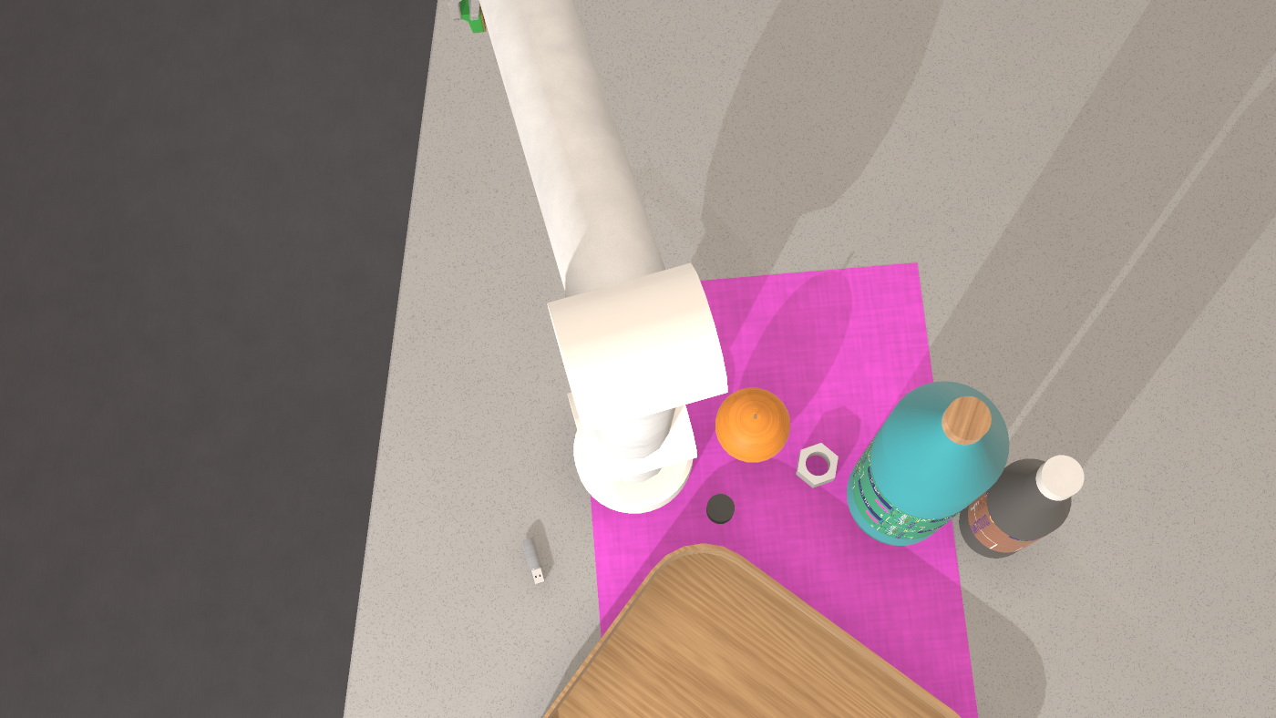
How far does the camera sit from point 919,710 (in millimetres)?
1286

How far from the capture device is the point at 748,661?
1.297 meters

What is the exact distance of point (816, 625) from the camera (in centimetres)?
130.4

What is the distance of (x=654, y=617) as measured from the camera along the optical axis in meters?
1.307

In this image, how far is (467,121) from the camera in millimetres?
1423

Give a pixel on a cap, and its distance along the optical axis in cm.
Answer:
(720, 508), 131.7 cm

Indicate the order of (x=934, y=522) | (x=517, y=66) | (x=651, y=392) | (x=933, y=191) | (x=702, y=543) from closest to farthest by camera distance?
(x=651, y=392)
(x=517, y=66)
(x=934, y=522)
(x=702, y=543)
(x=933, y=191)

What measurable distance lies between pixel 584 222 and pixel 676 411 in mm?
317

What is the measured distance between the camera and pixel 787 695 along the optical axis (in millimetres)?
1290

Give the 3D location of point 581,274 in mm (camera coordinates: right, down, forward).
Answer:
(-32, -48, 883)

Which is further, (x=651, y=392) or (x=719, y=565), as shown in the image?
(x=719, y=565)

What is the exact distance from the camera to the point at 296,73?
2.437 metres

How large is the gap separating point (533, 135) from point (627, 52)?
1.694ft

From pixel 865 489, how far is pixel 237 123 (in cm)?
150.8

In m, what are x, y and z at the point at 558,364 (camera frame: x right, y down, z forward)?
(-0.070, 0.005, 1.365)

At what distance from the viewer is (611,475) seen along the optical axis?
1.197 m

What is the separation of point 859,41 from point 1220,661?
0.629 meters

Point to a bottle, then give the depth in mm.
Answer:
(1021, 506), 1162 mm

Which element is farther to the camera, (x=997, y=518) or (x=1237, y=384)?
(x=1237, y=384)
